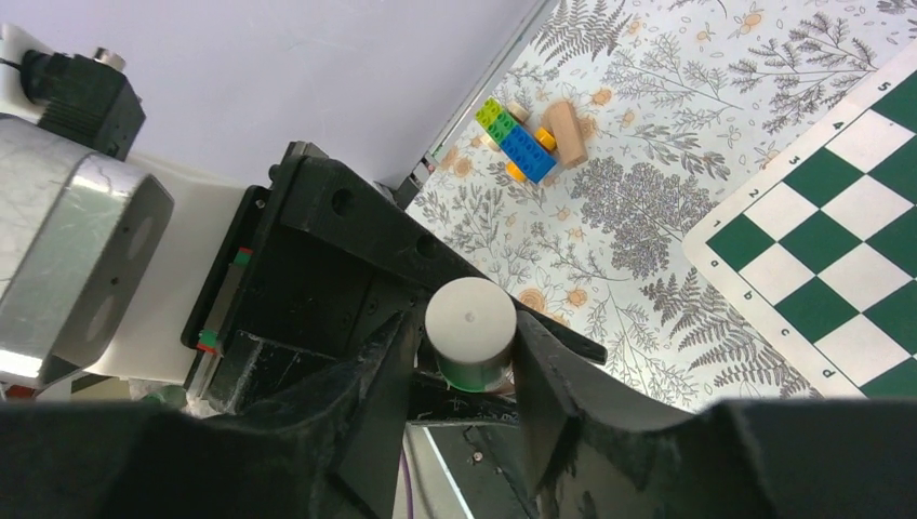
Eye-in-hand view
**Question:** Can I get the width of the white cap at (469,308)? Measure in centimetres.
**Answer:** 2.3 cm

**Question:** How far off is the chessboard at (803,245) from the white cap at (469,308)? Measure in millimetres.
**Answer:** I get 352 mm.

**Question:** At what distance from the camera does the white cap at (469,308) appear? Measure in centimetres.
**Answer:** I'd estimate 12.1 cm.

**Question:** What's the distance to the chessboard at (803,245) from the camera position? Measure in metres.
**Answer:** It's about 0.356 m away.

